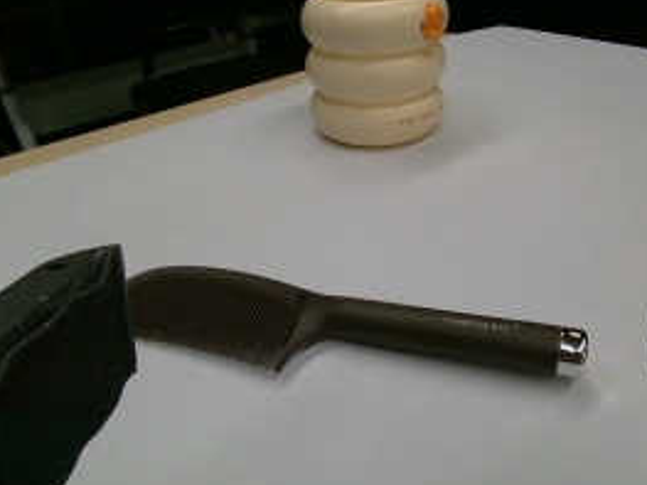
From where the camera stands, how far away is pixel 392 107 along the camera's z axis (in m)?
0.375

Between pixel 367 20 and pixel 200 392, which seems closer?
pixel 200 392

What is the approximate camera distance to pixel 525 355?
19.5 cm

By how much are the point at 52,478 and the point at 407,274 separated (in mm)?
212

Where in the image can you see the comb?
(350,323)

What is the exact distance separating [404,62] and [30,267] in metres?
0.259

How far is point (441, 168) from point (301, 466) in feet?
0.784

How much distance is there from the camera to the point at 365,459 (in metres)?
0.182

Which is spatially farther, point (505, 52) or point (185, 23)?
point (185, 23)

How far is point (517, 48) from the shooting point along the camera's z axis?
607mm

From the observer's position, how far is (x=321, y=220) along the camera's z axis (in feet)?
1.044

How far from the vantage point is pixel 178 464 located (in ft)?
0.611

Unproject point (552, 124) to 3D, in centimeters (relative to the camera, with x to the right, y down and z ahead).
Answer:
(18.1, -9.3, 41.5)

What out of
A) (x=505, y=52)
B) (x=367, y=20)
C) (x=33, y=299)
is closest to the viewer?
(x=33, y=299)

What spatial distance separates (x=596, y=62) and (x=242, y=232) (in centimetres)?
44.7

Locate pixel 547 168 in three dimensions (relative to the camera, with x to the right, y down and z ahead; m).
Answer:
(0.151, -0.050, 0.352)

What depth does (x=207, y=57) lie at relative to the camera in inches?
56.26

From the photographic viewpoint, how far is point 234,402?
20.7 centimetres
